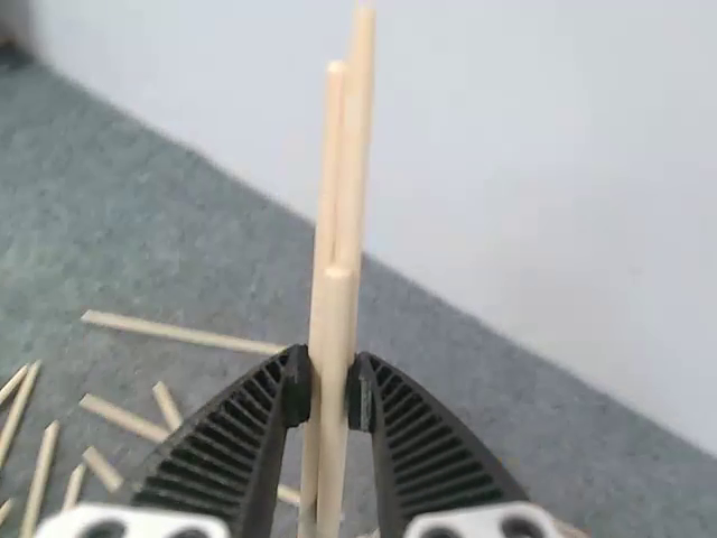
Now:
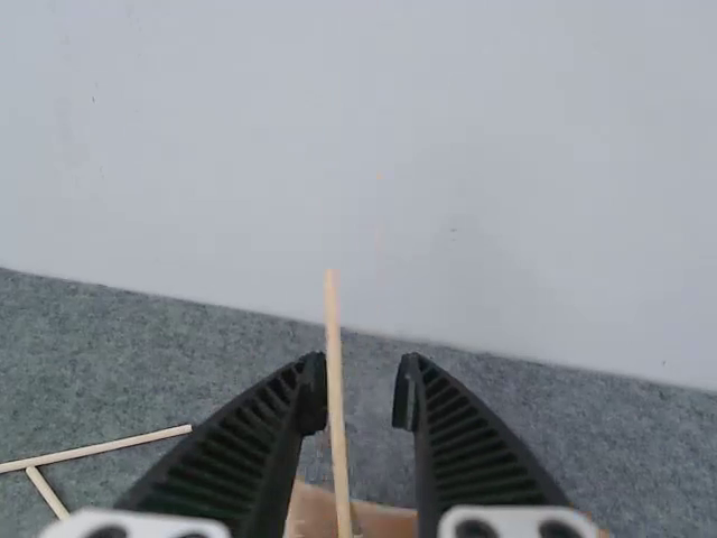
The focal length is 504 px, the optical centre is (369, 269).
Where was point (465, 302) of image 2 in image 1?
[608, 344]
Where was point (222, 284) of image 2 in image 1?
[385, 249]
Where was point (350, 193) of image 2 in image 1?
[545, 208]
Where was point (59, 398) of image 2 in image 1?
[235, 300]
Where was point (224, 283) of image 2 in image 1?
[387, 249]
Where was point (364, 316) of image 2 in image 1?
[501, 322]
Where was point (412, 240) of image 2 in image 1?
[585, 270]
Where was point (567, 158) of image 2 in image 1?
out of view
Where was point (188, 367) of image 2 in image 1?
hidden
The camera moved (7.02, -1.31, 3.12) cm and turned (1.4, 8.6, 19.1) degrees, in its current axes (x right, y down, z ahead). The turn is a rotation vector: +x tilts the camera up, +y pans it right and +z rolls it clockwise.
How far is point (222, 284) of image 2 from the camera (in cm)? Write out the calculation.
Match in image 1: (385, 249)
Lens distortion: small
With the camera's turn undone = (385, 249) rotated by (-1.4, -8.6, -19.1) degrees = (305, 269)
Disparity in x = 305 - 222 = 83 px
Pixels from centre = 305 - 369 = -64 px
Depth = (focal length · move right - pixels from centre · move ahead) / disparity = (504 · 7.02 - (-64) · 3.12) / 83 = (3538.08 - (-199.68)) / 83 = 3737.76 / 83 = 45.0 cm
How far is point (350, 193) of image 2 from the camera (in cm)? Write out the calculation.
Match in image 1: (545, 208)
Lens distortion: small
With the camera's turn undone = (545, 208) rotated by (-1.4, -8.6, -19.1) degrees = (439, 182)
Disparity in x = 439 - 350 = 89 px
Pixels from centre = 439 - 369 = 70 px
Depth = (focal length · move right - pixels from centre · move ahead) / disparity = (504 · 7.02 - 70 · 3.12) / 89 = (3538.08 - 218.4) / 89 = 3319.68 / 89 = 37.3 cm
